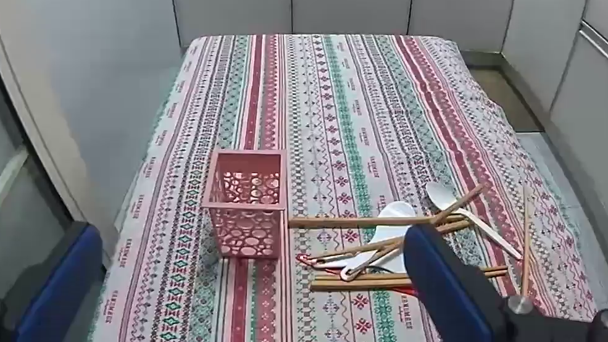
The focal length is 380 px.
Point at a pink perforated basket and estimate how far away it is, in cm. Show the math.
Position in the image: (245, 185)
Edges: (243, 257), (245, 150)
Apparent size = sqrt((245 - 243)^2 + (257 - 150)^2) = 107 px
Physical size ≈ 11.6 cm
Depth = focal length * physical size / apparent size = 380 * 11.6 / 107 = 41.2 cm
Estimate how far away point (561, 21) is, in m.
0.794
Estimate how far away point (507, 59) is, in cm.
114.6
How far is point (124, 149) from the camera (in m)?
0.901
